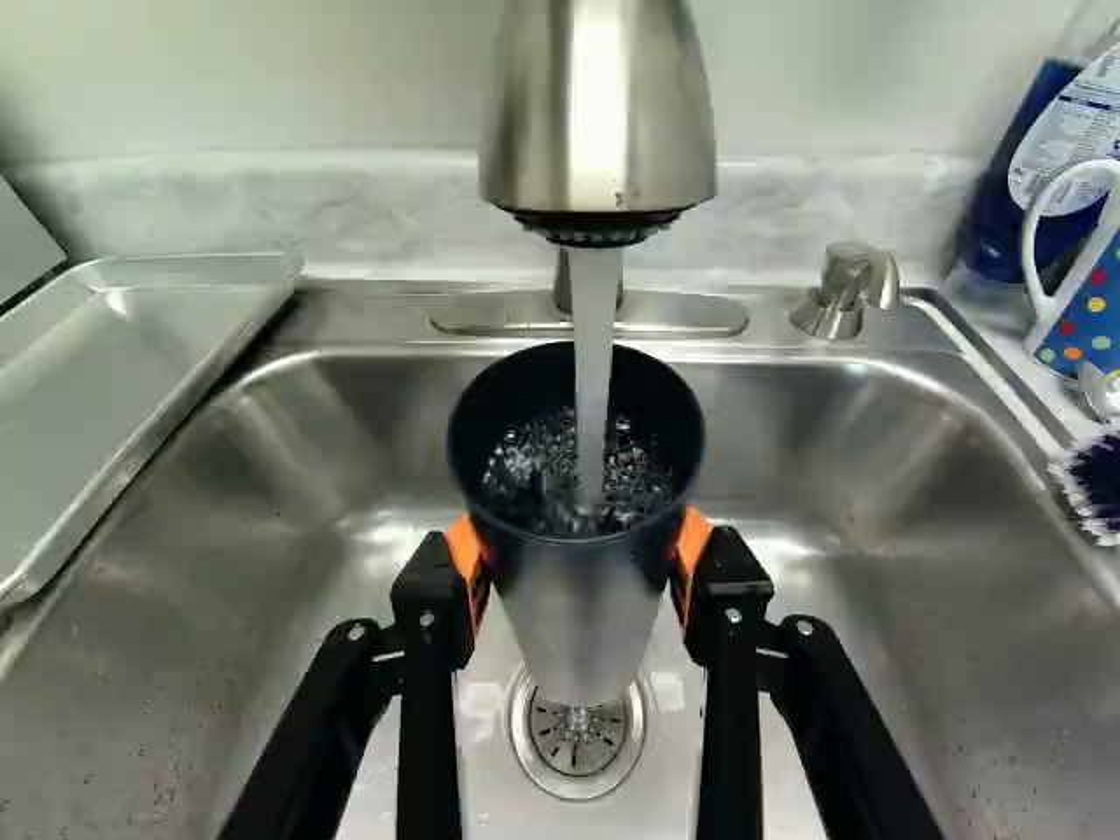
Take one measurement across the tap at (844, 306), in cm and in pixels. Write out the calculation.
Physical size ≈ 7.3 cm
Opposite edges: (828, 338), (876, 249)
Size in pixels = sqrt((876 - 828)^2 + (338 - 249)^2) = 101 px
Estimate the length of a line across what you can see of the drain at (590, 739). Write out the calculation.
Physical size ≈ 10.8 cm
Opposite edges: (509, 727), (640, 747)
Size in pixels = sqrt((640 - 509)^2 + (747 - 727)^2) = 133 px
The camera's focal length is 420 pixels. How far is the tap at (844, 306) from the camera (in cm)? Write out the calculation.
Distance from the camera = focal length * physical size / size in pixels = 420 * 7.3 / 101 = 30.4 cm
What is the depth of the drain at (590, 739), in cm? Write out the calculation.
Distance from the camera = focal length * physical size / size in pixels = 420 * 10.8 / 133 = 34.1 cm
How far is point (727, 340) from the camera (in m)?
0.328
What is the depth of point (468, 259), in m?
0.393
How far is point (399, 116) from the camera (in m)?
0.338
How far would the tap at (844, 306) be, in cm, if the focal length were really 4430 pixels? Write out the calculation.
Distance from the camera = focal length * physical size / size in pixels = 4430 * 7.3 / 101 = 320.2 cm
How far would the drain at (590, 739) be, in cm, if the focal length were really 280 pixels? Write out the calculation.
Distance from the camera = focal length * physical size / size in pixels = 280 * 10.8 / 133 = 22.7 cm
